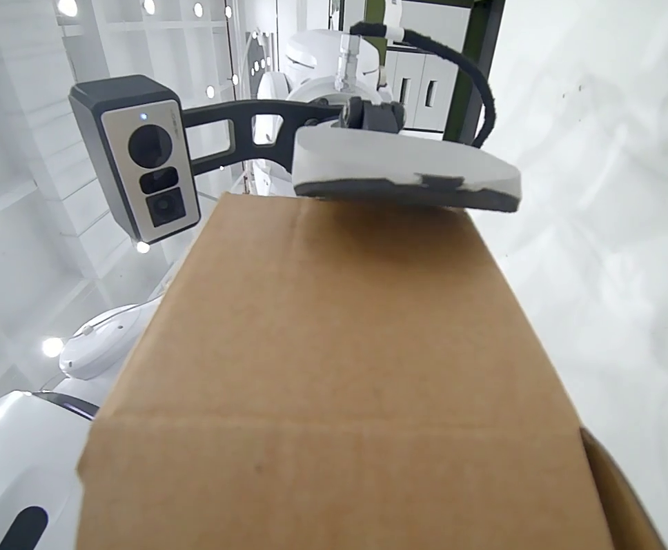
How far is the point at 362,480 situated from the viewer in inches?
2.30

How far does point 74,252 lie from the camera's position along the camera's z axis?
3921 millimetres

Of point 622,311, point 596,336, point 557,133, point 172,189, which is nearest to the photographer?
point 172,189

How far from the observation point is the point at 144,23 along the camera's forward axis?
13.737ft

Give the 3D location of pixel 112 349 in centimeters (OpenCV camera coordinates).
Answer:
(-28.2, 9.4, 42.6)

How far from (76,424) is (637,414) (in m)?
0.482

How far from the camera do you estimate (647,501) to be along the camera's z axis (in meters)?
0.175

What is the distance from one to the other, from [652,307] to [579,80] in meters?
0.197

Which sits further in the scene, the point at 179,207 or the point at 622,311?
the point at 622,311

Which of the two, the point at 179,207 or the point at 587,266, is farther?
the point at 587,266

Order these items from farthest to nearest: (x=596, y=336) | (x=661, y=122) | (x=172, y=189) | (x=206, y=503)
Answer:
(x=596, y=336), (x=661, y=122), (x=172, y=189), (x=206, y=503)

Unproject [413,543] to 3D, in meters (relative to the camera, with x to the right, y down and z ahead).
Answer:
(0.013, 0.045, 0.052)

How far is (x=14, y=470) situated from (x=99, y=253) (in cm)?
462.8

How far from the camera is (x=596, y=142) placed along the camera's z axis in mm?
235

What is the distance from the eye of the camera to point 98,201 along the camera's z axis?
4.025 metres

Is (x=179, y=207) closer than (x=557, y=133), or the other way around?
(x=179, y=207)

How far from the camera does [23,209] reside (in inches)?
134.60

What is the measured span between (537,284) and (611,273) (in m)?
0.096

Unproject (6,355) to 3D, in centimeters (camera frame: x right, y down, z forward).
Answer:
(-328.8, 81.0, 326.4)

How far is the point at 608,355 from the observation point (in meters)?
0.218

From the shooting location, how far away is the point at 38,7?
3.173 meters

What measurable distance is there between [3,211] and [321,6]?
479.1 centimetres

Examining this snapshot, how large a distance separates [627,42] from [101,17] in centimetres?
526.7
